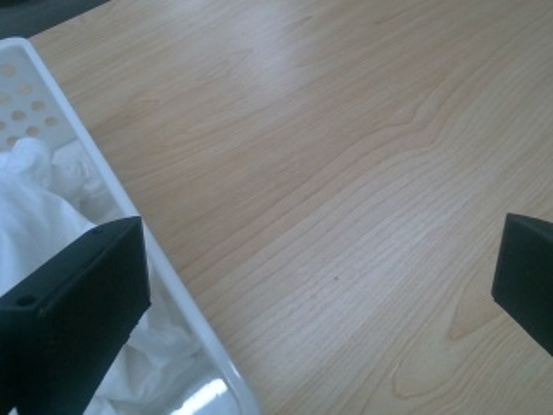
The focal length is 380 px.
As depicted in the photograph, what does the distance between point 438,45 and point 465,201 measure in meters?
0.161

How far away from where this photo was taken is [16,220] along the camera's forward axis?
6.48 inches

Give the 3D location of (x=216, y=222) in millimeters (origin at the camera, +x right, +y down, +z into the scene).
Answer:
(-40, 10, 253)

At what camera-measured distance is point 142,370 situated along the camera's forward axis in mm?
180

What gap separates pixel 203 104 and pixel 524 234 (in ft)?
0.910

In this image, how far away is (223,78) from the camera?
33.0 cm

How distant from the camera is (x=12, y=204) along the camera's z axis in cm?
17.3

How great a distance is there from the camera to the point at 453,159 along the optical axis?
260 mm

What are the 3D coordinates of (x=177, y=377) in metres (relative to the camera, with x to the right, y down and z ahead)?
(-0.053, 0.091, 0.199)

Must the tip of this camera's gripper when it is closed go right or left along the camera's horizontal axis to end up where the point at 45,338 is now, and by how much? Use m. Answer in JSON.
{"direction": "left", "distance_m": 0.047}

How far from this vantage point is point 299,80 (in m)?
0.318

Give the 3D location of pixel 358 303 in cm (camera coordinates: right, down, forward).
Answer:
(4.7, 5.5, 21.5)

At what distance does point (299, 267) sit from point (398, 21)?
262 millimetres

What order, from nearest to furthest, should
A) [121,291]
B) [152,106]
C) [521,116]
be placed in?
[121,291]
[521,116]
[152,106]

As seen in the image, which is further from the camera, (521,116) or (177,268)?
(521,116)

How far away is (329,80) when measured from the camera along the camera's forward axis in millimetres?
315

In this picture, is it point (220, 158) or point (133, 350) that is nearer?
point (133, 350)

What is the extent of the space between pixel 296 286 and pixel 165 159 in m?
0.142

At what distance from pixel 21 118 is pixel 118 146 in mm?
68

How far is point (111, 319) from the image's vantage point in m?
0.076

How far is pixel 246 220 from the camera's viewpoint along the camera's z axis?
251 millimetres

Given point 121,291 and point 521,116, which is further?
point 521,116

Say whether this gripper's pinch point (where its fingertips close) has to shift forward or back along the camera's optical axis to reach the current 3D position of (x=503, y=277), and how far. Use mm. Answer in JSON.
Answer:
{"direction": "back", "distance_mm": 26}

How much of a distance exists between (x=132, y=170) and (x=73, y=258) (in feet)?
0.740

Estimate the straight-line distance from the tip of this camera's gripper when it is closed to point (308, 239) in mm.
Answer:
128

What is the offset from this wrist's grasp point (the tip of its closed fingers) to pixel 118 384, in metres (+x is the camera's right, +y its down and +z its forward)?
(-0.082, 0.073, 0.055)

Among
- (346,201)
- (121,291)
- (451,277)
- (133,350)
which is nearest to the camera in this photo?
(121,291)
